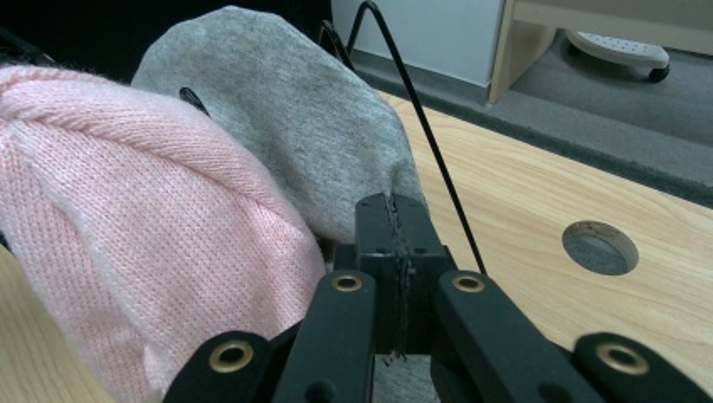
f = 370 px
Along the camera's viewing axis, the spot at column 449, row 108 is 141.3 centimeters out.
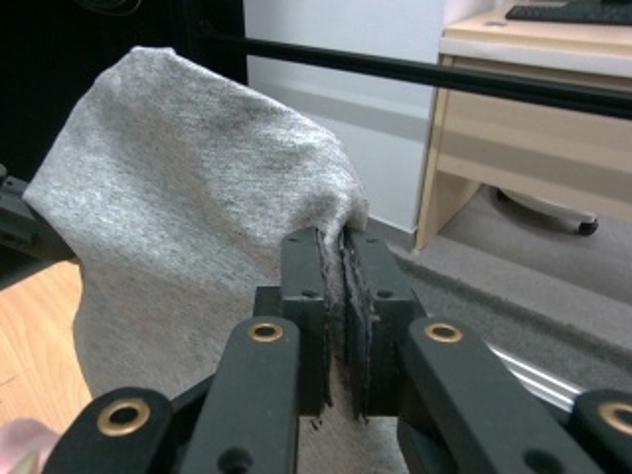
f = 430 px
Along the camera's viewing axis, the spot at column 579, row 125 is 108.7 centimeters out.
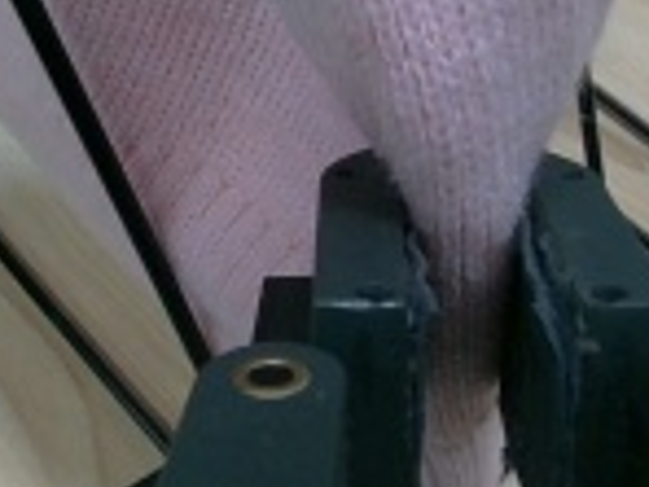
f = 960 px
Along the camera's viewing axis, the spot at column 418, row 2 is 7.9 centimeters out.
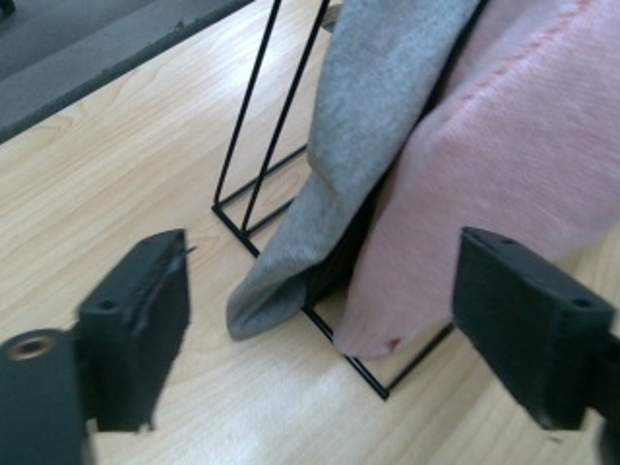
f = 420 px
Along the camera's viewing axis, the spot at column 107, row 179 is 29.6 centimeters out.
